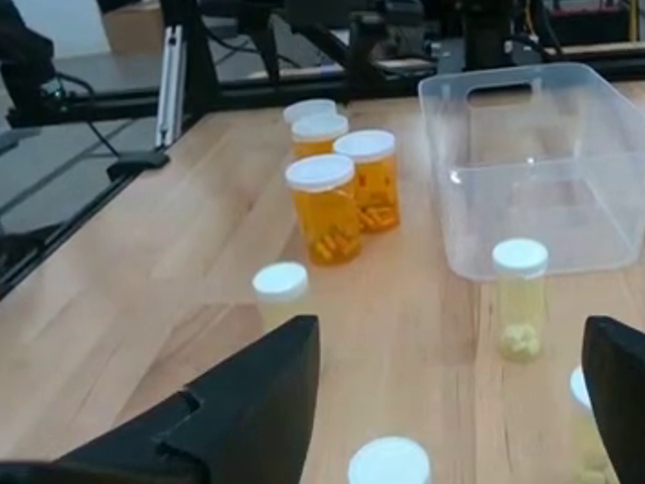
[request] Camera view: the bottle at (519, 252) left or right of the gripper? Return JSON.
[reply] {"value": "right"}
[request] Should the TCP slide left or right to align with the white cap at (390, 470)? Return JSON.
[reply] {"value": "left"}
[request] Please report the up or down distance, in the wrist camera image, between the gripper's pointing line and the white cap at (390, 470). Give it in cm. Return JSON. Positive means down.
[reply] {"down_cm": 7.2}
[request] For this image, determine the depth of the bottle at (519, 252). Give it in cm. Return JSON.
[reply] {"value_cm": 28.1}
